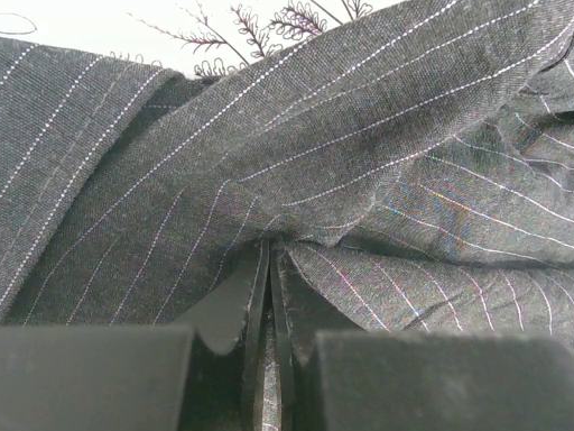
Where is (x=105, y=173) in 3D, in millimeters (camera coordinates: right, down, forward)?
(-45, -10, 106)

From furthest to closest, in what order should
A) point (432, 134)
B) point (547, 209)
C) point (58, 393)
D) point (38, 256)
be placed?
point (547, 209) > point (432, 134) > point (38, 256) > point (58, 393)

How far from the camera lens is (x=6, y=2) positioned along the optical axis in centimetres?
9.3

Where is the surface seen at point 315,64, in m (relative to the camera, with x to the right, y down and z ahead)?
(0.007, -0.039, 0.112)

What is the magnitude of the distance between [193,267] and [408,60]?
0.08 metres

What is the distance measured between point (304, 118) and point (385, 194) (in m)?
0.04

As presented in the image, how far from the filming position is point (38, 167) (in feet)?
0.33

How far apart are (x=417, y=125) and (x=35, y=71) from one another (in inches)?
3.91

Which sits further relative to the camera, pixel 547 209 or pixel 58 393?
pixel 547 209

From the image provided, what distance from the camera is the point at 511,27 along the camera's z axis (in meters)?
0.12

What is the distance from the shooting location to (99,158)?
0.340 ft

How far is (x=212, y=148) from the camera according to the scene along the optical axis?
112mm

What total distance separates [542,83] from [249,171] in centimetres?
10.6

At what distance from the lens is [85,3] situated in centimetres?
9.9

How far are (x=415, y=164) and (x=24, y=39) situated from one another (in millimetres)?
117

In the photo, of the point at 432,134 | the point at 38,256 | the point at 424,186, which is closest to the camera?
the point at 38,256

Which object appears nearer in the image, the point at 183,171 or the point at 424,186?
the point at 183,171

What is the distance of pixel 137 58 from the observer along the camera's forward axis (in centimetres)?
10.9

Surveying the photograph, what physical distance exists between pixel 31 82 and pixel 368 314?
0.403 ft

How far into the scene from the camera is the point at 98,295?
11.9 centimetres

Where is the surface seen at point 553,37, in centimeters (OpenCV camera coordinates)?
(7.3, -4.9, 12.0)

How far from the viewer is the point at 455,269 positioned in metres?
0.17

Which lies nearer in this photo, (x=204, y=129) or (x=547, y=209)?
(x=204, y=129)
